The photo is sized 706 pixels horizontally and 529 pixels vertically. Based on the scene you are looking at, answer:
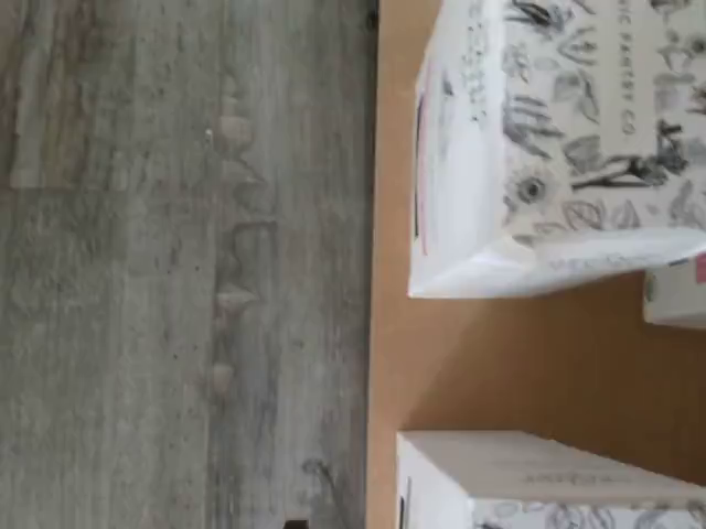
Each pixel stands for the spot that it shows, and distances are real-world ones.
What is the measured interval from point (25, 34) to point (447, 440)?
0.36 metres

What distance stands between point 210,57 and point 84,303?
17.5cm

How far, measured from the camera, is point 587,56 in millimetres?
177

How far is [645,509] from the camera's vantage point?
160 mm

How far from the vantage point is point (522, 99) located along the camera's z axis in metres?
0.18

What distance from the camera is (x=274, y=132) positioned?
0.43m

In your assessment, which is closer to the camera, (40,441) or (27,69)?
(40,441)

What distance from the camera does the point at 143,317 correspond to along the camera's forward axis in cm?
40.8

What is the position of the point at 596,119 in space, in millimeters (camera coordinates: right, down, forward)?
(61, -41, 174)

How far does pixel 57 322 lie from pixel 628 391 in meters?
0.33

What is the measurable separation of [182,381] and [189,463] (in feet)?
0.16

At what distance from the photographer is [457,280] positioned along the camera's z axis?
0.26 meters

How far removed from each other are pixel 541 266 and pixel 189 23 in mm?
331

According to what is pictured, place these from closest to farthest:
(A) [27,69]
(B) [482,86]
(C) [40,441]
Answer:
(B) [482,86], (C) [40,441], (A) [27,69]

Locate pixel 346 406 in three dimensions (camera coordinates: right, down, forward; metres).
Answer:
(-0.010, 0.081, 0.414)

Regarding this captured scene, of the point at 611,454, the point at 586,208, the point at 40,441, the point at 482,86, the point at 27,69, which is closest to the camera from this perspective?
the point at 586,208

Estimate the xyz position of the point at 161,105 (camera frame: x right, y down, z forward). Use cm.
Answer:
(-12.8, -10.9, 42.5)

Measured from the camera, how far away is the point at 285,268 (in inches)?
16.54

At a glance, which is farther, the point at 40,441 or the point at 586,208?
the point at 40,441

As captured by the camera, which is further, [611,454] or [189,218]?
[189,218]

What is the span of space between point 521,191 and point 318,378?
10.42 inches

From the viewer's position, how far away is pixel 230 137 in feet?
1.40

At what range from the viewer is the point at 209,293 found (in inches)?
16.27
